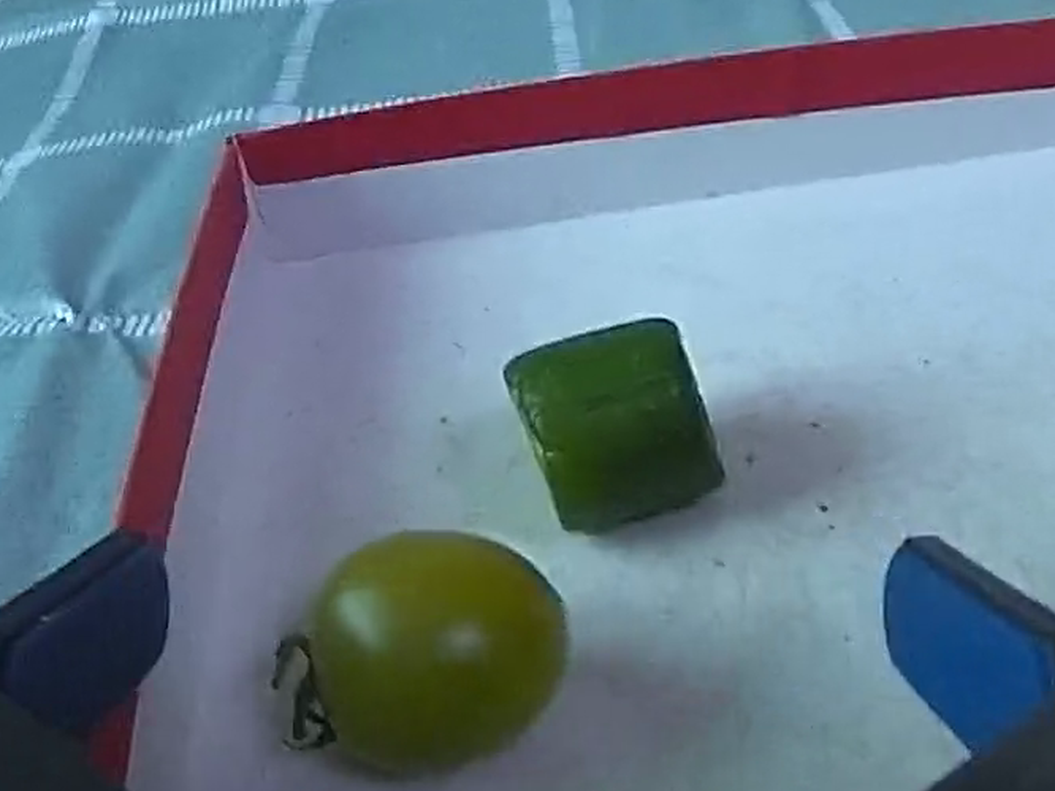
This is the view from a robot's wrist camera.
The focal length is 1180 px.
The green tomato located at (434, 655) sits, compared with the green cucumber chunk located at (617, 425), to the left in the photo.
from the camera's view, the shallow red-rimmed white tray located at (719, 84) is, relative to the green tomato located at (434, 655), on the right.
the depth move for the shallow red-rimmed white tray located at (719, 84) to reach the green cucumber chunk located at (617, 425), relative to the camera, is closer
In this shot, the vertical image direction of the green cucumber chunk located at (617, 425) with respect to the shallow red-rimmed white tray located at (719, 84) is down.
